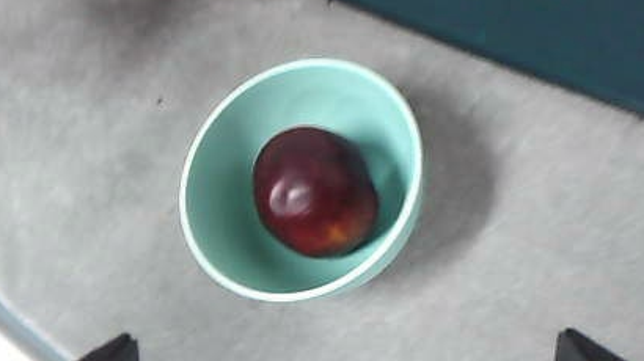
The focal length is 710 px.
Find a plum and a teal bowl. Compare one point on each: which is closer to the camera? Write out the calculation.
Plum: at (314, 195), depth ≈ 31.9 cm
Teal bowl: at (340, 96), depth ≈ 35.7 cm
Comparison: 31.9 < 35.7
Answer: plum
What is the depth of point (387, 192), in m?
0.356
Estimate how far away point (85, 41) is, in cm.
48.3
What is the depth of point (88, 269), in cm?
41.4
